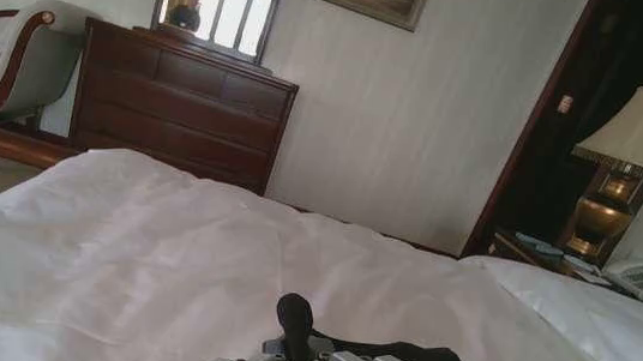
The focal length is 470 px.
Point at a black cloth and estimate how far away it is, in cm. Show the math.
Position in the image: (185, 17)
Edges: (171, 12), (199, 21)
Span in the image = √((199 - 171)² + (21 - 12)²) = 29 px
Physical span ≈ 17.8 cm
Depth = focal length · physical span / span in the image = 470 · 17.8 / 29 = 288.5 cm
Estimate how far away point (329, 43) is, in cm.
297.3
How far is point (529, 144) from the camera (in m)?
3.097
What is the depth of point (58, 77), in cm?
263.5
